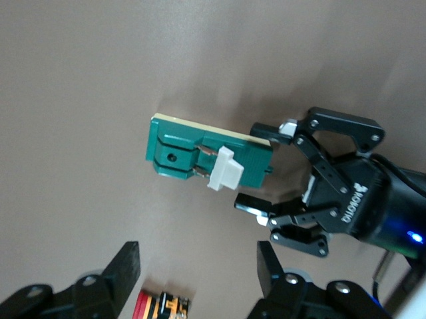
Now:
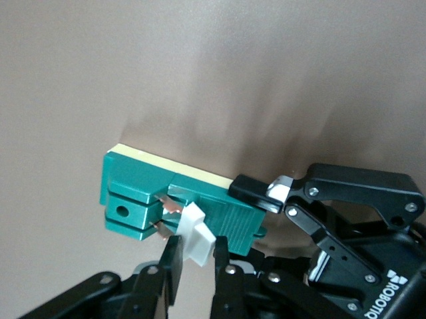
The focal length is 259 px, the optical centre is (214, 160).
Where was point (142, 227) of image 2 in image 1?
[187, 169]
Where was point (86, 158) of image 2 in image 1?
[129, 126]
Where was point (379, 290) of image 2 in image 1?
[349, 198]
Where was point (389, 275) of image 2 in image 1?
[355, 186]
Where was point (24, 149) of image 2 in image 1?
[75, 123]
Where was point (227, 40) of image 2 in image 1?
[240, 30]
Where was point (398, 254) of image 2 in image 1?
[362, 171]
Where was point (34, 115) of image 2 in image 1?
[86, 94]
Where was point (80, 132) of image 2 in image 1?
[124, 105]
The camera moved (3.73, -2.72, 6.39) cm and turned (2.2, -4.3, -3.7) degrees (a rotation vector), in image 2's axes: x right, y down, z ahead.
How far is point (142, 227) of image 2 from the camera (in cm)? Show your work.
In image 1: (187, 169)
Lens distortion: small
With the camera's turn undone = (187, 169) rotated by (-2.2, 4.3, 3.7) degrees = (206, 178)
Parallax in x = 206 - 142 = 64 px
Pixels from centre = 206 - 214 = -8 px
Depth = (focal length * move right - pixels from centre * move ahead) / parallax = (259 * 3.73 - (-8) * 6.39) / 64 = (966.07 - (-51.12)) / 64 = 1017.19 / 64 = 15.9 cm
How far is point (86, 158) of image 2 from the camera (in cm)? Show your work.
In image 1: (129, 126)
Lens distortion: small
With the camera's turn undone = (129, 126) rotated by (-2.2, 4.3, 3.7) degrees = (152, 132)
Parallax in x = 152 - 86 = 66 px
Pixels from centre = 152 - 214 = -62 px
Depth = (focal length * move right - pixels from centre * move ahead) / parallax = (259 * 3.73 - (-62) * 6.39) / 66 = (966.07 - (-396.18)) / 66 = 1362.25 / 66 = 20.6 cm
